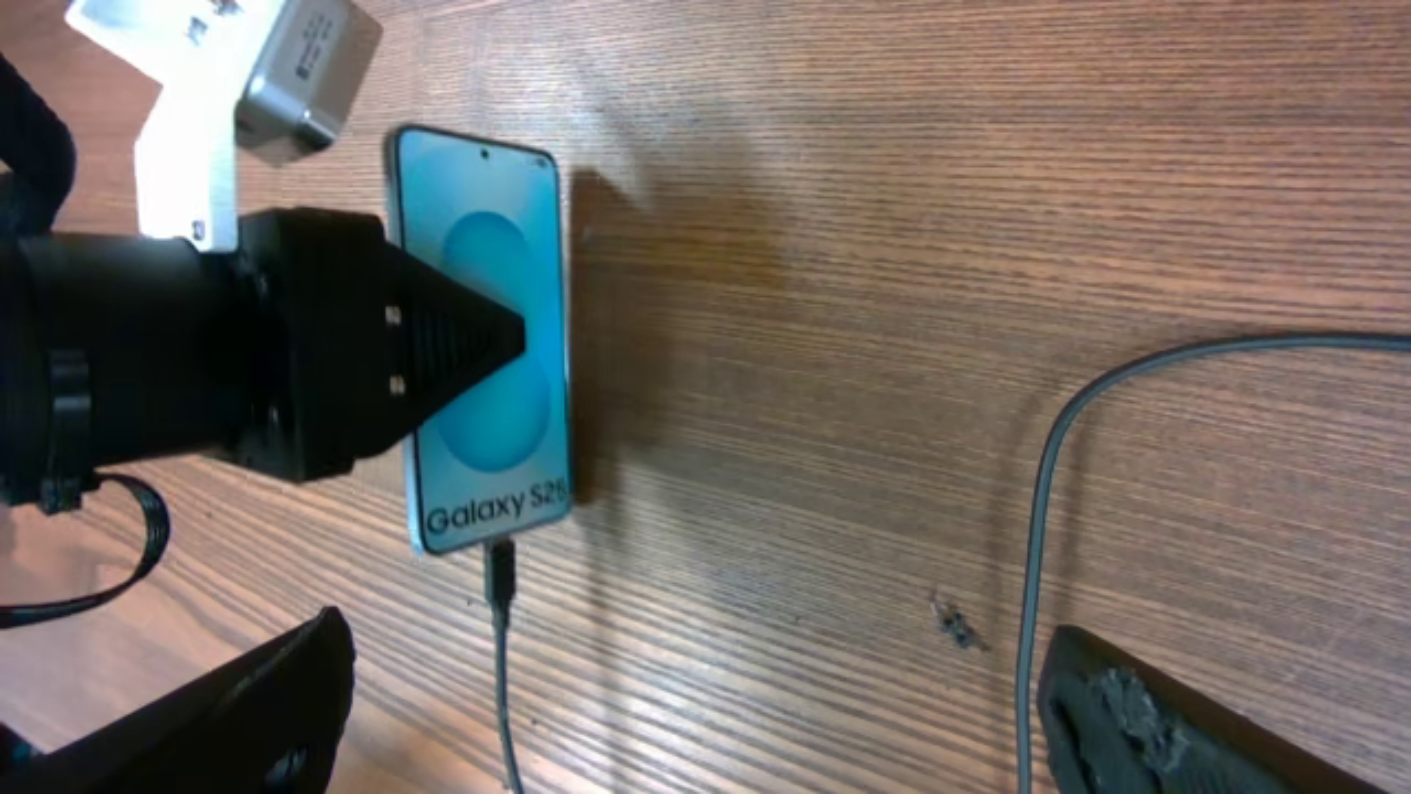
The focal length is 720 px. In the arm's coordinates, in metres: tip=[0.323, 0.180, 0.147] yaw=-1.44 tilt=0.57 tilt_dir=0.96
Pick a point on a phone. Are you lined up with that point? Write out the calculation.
Phone: at (472, 188)
Going straight down, the gripper lands at: (903, 477)
Gap right in the picture ~ -0.140 m
Gap up in the picture ~ 0.098 m
Picture right, in the arm's axes = (cos(yaw), sin(yaw)) = (cos(-1.44), sin(-1.44)) = (0.130, -0.991)
Picture up, in the arm's axes = (-sin(yaw), cos(yaw)) = (0.991, 0.130)
Move = gap right * picture right + gap up * picture up = -0.140 * (0.130, -0.991) + 0.098 * (0.991, 0.130) = (0.079, 0.151) m
Target = tip + move = (0.323, 0.180) + (0.079, 0.151) = (0.402, 0.331) m
Length of the move = sqrt(0.079**2 + 0.151**2) = 0.170 m
Lined up (within 0.02 m)? 0.170 >= 0.02, so no
